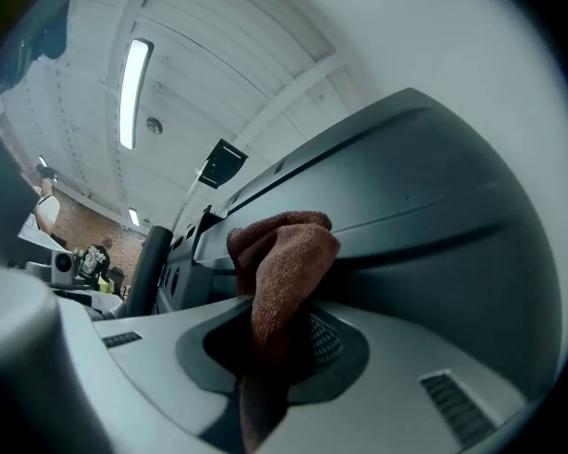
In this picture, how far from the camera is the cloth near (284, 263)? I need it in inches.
approximately 3.3 inches
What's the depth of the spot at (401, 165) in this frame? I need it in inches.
approximately 4.0 inches
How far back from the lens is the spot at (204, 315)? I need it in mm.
approximately 63 millimetres
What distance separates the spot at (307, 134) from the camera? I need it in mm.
approximately 1382 millimetres
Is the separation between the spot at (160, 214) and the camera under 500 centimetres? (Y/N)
Y
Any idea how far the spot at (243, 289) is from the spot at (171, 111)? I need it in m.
approximately 1.995 metres
